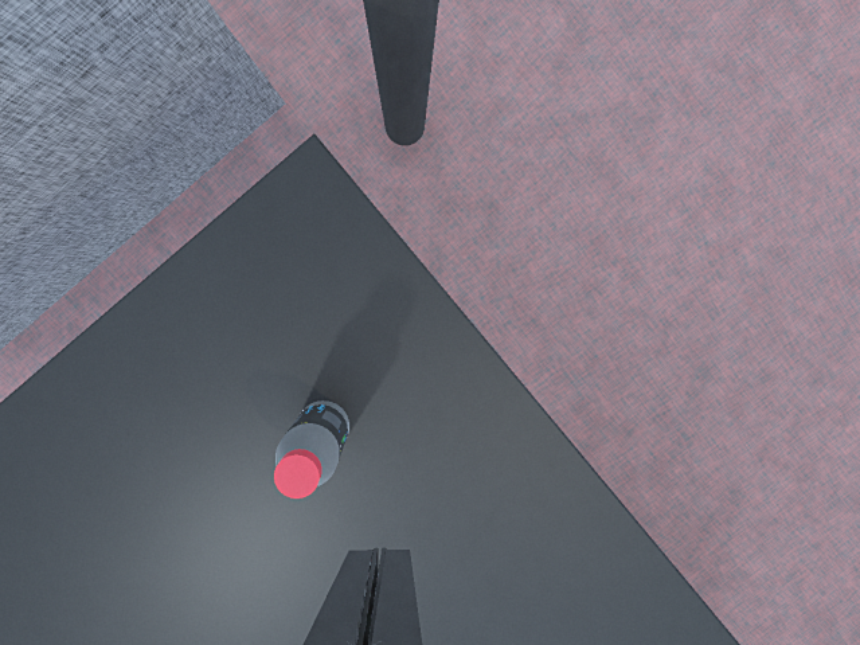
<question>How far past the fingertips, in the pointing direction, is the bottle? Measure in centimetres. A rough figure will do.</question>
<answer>28 cm</answer>
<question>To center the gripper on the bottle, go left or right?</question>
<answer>left</answer>
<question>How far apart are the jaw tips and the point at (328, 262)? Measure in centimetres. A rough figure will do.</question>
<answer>40 cm</answer>
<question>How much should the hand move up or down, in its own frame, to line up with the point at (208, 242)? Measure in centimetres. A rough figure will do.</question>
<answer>7 cm up</answer>
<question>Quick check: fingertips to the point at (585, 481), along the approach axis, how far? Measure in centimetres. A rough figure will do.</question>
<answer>39 cm</answer>
